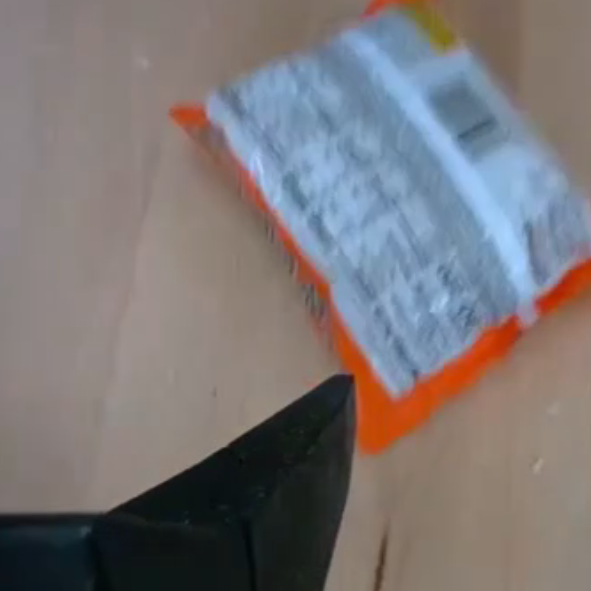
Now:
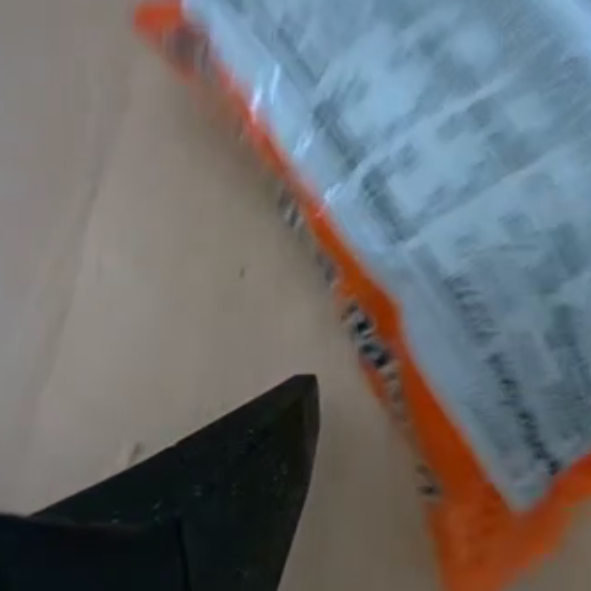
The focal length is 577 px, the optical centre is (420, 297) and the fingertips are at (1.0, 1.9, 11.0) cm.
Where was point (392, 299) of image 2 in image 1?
[325, 281]
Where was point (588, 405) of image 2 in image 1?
[435, 346]
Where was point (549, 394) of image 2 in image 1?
[413, 333]
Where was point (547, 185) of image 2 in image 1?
[408, 221]
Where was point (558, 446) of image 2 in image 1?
[418, 361]
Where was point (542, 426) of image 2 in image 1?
[409, 351]
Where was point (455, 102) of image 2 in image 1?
[359, 176]
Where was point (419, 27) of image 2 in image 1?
[341, 134]
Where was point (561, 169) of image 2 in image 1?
[416, 214]
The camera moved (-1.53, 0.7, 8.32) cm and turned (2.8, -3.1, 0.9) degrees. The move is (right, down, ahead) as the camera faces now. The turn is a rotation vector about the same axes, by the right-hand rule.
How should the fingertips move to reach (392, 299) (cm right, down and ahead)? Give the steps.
In image 1: (325, 281)
Lens distortion: small
With the camera's turn undone = (325, 281) rotated by (-2.8, 3.1, -0.9) degrees = (357, 310)
Disparity in x = 357 − 392 = -35 px
Pixels from centre = 357 − 420 = -63 px
Depth = (focal length × move right − pixels from centre × move ahead) ÷ disparity = (577 × (-1.53) − (-63) × 8.32) ÷ (-35) = (-882.81 − (-524.16)) ÷ (-35) = -358.65 ÷ (-35) = 10.2 cm
Right of the camera = (x − centre x) × depth ÷ focal length = (392 − 420) × 10.2 ÷ 577 = -0.5 cm
Down from the camera = (y − centre y) × depth ÷ focal length = (299 − 297) × 10.2 ÷ 577 = 0.0 cm
Offset = (right, down, depth) − fingertips = (-0.5, 0.0, 10.2) − (1.0, 1.9, 11.0) = (-1.5, -1.9, -0.8) cm
Would closing now pinch that exact spot? no
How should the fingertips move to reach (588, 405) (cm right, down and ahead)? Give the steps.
In image 1: (435, 346)
Lens distortion: small
With the camera's turn undone = (435, 346) rotated by (-2.8, 3.1, -0.9) degrees = (467, 374)
Disparity in x = 467 − 588 = -121 px
Pixels from centre = 467 − 420 = 47 px
Depth = (focal length × move right − pixels from centre × move ahead) ÷ disparity = (577 × (-1.53) − 47 × 8.32) ÷ (-121) = (-882.81 − 391.04) ÷ (-121) = -1273.85 ÷ (-121) = 10.5 cm
Right of the camera = (x − centre x) × depth ÷ focal length = (588 − 420) × 10.5 ÷ 577 = 3.1 cm
Down from the camera = (y − centre y) × depth ÷ focal length = (405 − 297) × 10.5 ÷ 577 = 2.0 cm
Offset = (right, down, depth) − fingertips = (3.1, 2.0, 10.5) − (1.0, 1.9, 11.0) = (2.1, 0.1, -0.5) cm
Would closing now pinch that exact spot? maybe
